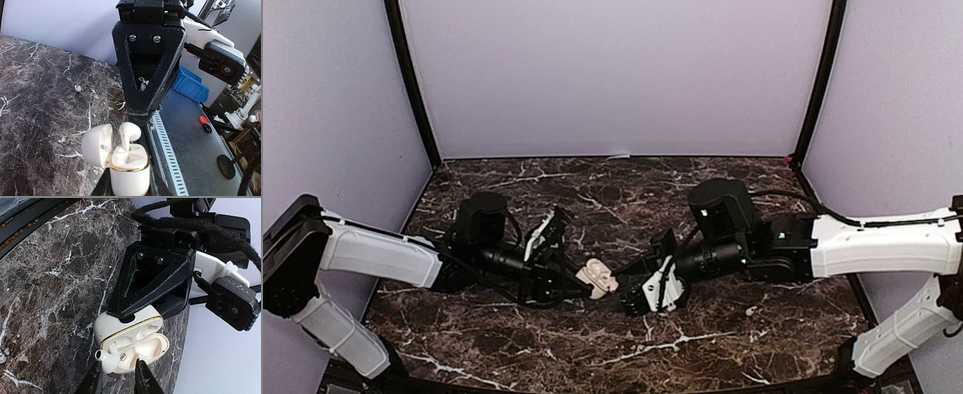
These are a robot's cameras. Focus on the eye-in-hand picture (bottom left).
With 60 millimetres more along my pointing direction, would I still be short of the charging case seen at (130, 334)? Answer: no
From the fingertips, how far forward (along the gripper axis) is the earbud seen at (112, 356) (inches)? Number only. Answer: 0.4
